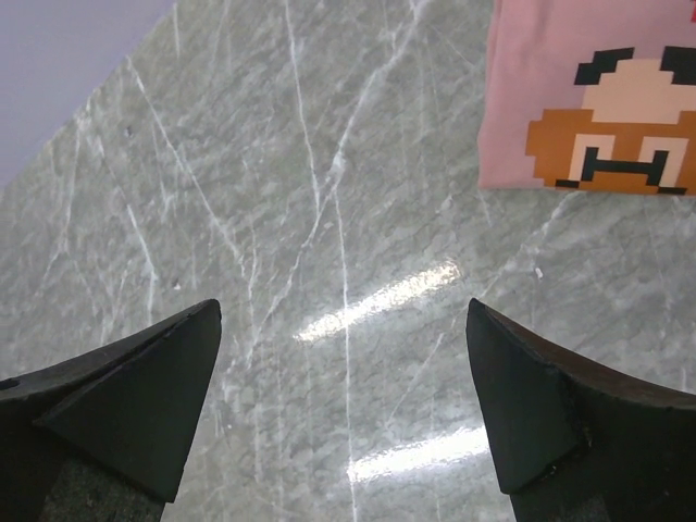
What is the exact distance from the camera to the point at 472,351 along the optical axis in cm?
14.2

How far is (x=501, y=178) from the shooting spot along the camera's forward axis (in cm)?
28.6

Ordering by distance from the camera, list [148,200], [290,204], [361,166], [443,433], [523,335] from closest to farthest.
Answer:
[523,335], [443,433], [361,166], [290,204], [148,200]

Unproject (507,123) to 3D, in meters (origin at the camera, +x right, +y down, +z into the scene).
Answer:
(0.098, -0.087, 0.275)

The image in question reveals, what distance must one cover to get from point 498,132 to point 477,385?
0.196 meters

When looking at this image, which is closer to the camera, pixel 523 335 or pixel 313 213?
pixel 523 335

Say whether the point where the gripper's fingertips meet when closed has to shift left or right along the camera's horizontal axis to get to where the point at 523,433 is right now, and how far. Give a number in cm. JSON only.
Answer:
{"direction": "right", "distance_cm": 4.4}

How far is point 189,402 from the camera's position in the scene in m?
0.124

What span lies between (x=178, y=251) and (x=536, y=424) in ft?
1.448

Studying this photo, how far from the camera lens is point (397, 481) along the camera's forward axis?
0.344m

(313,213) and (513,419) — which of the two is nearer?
(513,419)

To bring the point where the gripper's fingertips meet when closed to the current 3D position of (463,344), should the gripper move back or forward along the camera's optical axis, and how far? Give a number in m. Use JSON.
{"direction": "forward", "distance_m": 0.171}

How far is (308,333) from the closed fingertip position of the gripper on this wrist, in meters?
0.244

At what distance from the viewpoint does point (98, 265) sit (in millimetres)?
533

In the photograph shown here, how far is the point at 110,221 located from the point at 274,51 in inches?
11.63

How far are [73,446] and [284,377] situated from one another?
33.3 cm

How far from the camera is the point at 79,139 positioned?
553 mm

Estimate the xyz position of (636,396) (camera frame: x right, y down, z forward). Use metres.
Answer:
(0.047, 0.023, 0.070)

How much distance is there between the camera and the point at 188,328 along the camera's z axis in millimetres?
123

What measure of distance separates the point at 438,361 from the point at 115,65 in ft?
1.683

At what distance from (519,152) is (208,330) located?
0.223 meters

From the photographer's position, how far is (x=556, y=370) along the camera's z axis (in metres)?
0.086

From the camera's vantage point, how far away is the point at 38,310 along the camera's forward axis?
600 millimetres

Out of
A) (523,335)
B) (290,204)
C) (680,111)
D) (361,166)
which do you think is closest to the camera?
(523,335)

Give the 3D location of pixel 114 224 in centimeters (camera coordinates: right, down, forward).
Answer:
(-29.4, -4.2, 51.8)

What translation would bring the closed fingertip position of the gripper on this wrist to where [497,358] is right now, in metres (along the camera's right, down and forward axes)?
(0.044, 0.008, -0.034)

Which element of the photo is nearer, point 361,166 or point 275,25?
point 361,166
